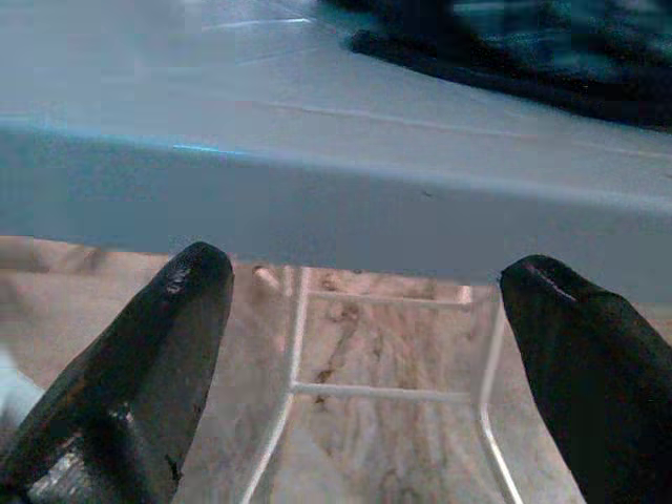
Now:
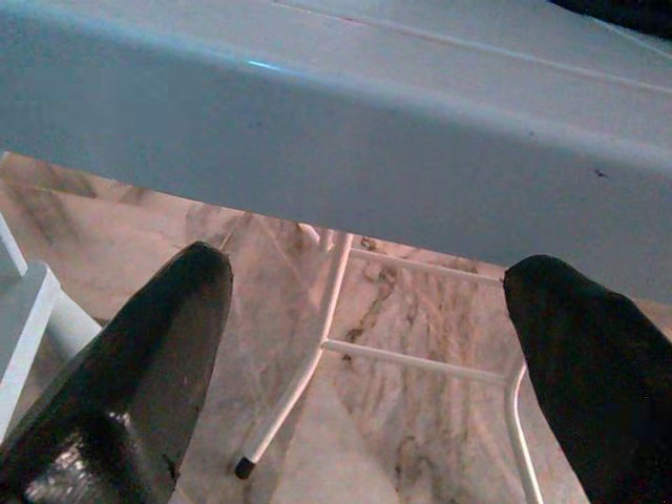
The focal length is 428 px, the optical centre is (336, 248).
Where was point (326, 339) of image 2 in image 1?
[296, 383]
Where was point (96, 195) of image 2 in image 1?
[47, 270]
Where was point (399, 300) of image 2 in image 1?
[364, 336]
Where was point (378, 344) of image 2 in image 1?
[349, 382]
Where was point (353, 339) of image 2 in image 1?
[323, 381]
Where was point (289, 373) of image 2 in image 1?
[263, 424]
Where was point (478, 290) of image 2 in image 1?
[438, 316]
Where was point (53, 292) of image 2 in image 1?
[8, 374]
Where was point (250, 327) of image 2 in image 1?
[219, 382]
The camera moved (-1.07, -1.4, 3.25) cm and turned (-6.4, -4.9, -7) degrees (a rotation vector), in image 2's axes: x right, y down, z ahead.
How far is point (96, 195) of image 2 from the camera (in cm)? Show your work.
In image 1: (47, 270)
Lens distortion: small
With the camera's turn undone = (47, 270) rotated by (6.4, 4.9, 7) degrees = (99, 191)
Parallax in y = 191 - 195 = -4 px, too small to triangulate
Depth ≈ 108.9 cm
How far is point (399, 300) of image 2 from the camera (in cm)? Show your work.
In image 1: (364, 336)
Lens distortion: small
With the camera's turn undone = (364, 336) rotated by (6.4, 4.9, 7) degrees = (392, 293)
Parallax in x = 392 - 399 = -7 px, too small to triangulate
Depth ≈ 98.2 cm
